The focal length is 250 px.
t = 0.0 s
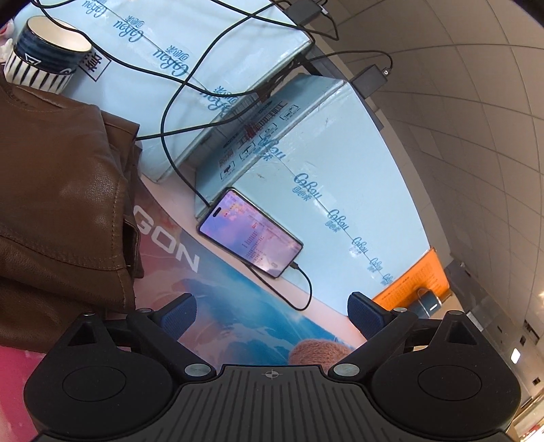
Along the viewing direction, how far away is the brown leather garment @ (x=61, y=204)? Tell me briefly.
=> 10.6 cm, roughly.
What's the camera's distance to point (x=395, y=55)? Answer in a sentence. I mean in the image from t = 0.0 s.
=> It's roughly 211.9 cm from the lens.
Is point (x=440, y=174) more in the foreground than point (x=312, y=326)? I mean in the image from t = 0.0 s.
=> no
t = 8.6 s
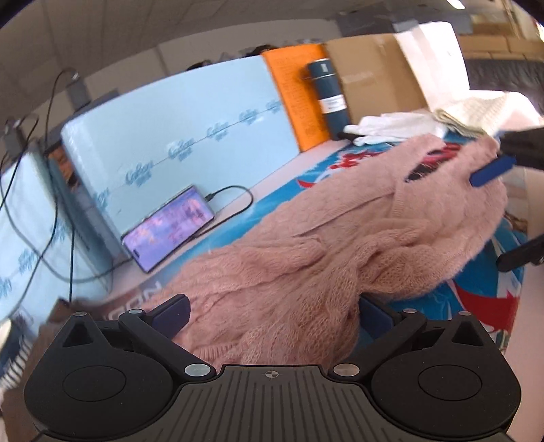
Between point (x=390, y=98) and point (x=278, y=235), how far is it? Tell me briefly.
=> approx 65.7 cm
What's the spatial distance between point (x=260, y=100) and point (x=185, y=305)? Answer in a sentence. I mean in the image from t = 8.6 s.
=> That's roughly 51.1 cm.
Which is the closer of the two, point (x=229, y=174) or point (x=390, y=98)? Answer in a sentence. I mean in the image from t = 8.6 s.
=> Point (x=229, y=174) is closest.
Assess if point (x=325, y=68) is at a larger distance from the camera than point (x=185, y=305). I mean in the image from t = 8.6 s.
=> yes
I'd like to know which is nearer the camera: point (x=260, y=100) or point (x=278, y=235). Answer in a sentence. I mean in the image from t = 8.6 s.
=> The closer one is point (x=278, y=235).
